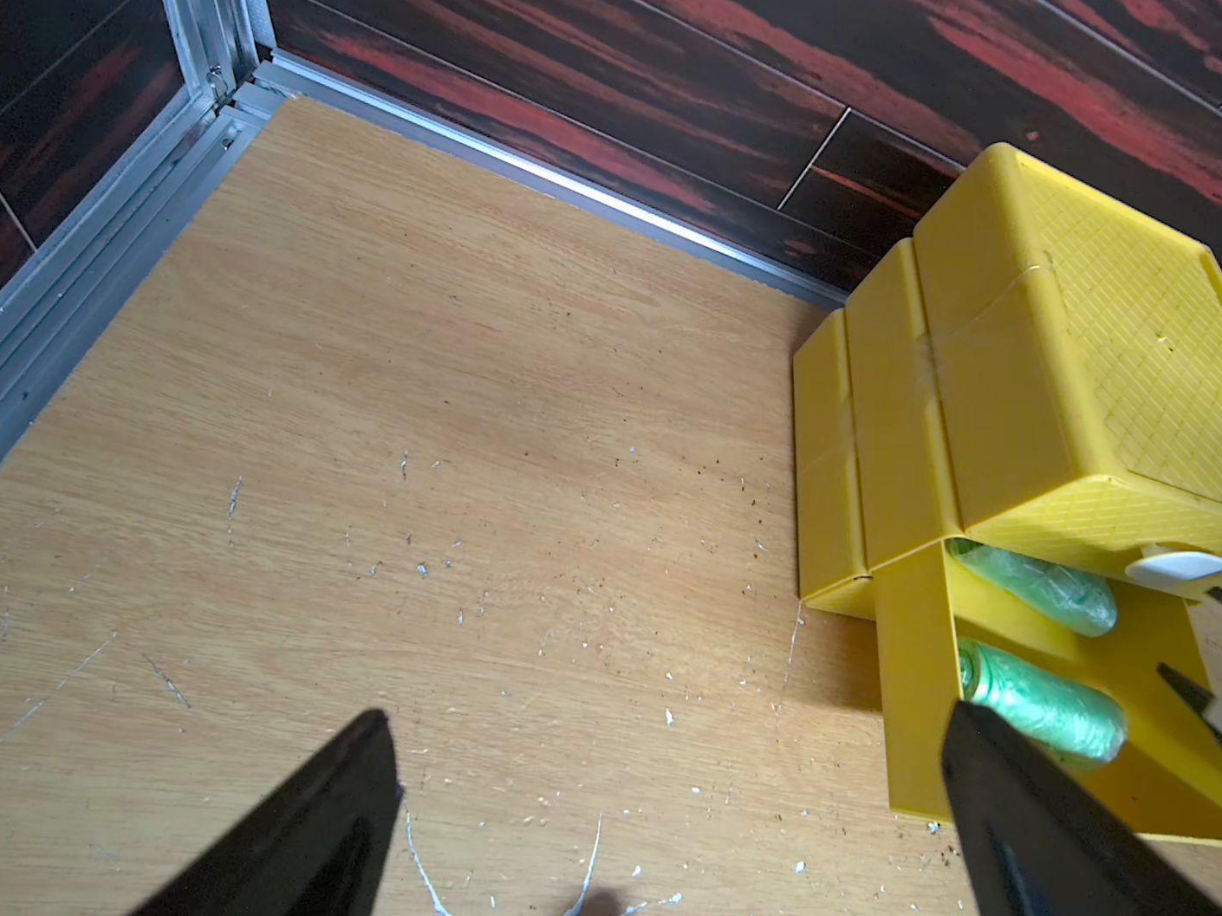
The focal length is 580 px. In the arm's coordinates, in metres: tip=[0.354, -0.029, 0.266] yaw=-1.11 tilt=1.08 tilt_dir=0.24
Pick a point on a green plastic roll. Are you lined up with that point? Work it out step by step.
Green plastic roll: at (1073, 717)
Where the gripper would land if lowered straight down: (470, 782)
Error right in the image ≈ 0.292 m
Error up in the image ≈ 0.027 m
Image right, in the arm's axes = (cos(yaw), sin(yaw)) = (cos(-1.11), sin(-1.11)) = (0.445, -0.896)
Image up, in the arm's axes = (-sin(yaw), cos(yaw)) = (0.896, 0.445)
Move = error right × image right + error up × image up = 0.292 × (0.445, -0.896) + 0.027 × (0.896, 0.445) = (0.154, -0.250) m
Target = tip + move = (0.354, -0.029) + (0.154, -0.250) = (0.508, -0.279) m
Length of the move = √(0.154² + (-0.250)²) = 0.294 m
Lined up (within 0.02 m)? 0.294 ≥ 0.02, so no
